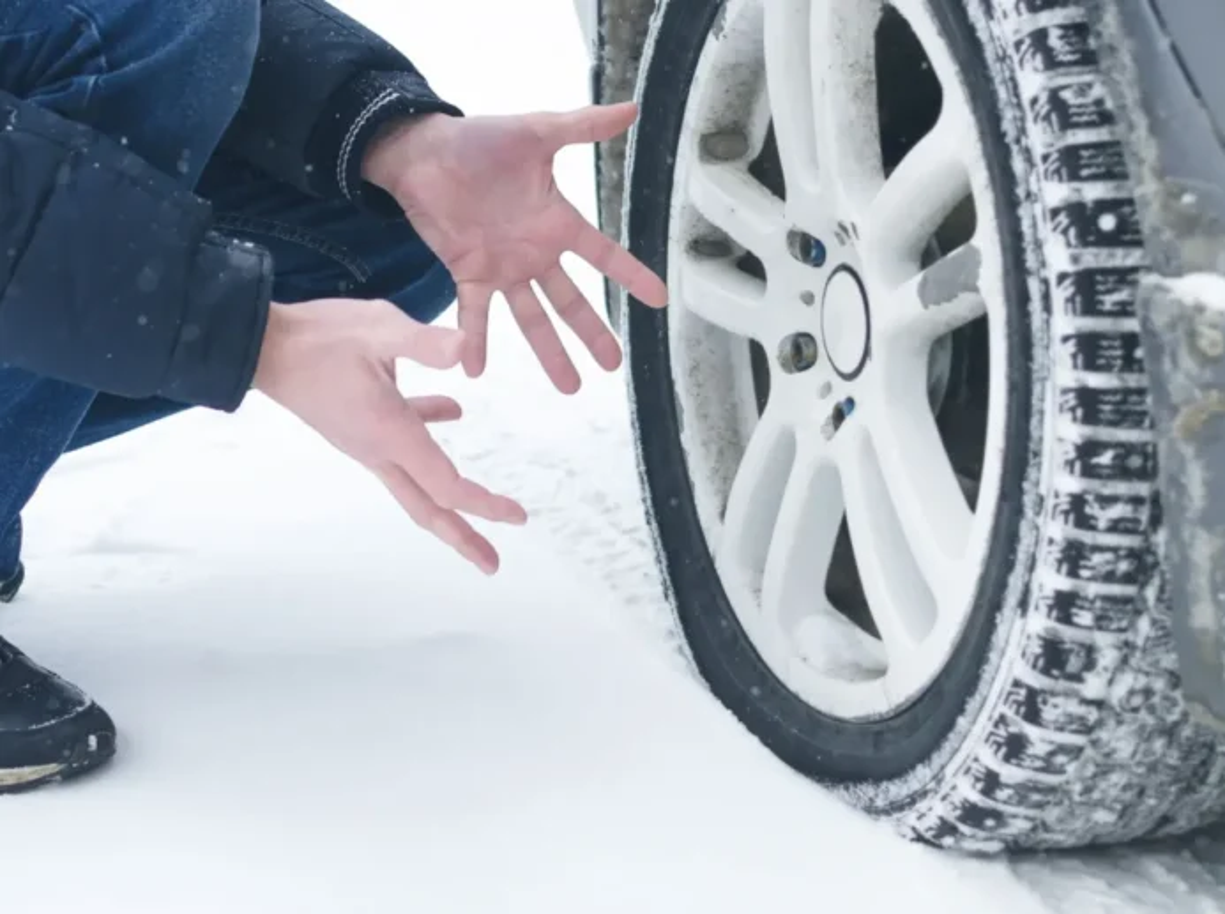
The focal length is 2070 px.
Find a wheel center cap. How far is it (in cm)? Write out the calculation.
Position in the image: (845, 322)
Edge pixels: (842, 267), (849, 379)
Span in the image = √((849 − 842)² + (379 − 267)²) = 112 px
True span ≈ 7.5 cm
Distance = focal length × true span ÷ span in the image = 2070 × 7.5 ÷ 112 = 138.6 cm
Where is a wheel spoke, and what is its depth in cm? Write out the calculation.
Position in the image: (920, 479)
Edge pixels: (891, 363), (953, 601)
Span in the image = √((953 − 891)² + (601 − 363)²) = 246 px
True span ≈ 15.7 cm
Distance = focal length × true span ÷ span in the image = 2070 × 15.7 ÷ 246 = 132.1 cm
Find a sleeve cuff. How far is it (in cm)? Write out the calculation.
Position in the image: (221, 326)
Edge pixels: (202, 405), (243, 243)
Span in the image = √((243 − 202)² + (405 − 243)²) = 167 px
True span ≈ 10.2 cm
Distance = focal length × true span ÷ span in the image = 2070 × 10.2 ÷ 167 = 126.4 cm
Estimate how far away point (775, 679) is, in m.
1.45
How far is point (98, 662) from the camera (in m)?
1.66
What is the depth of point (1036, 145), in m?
1.13
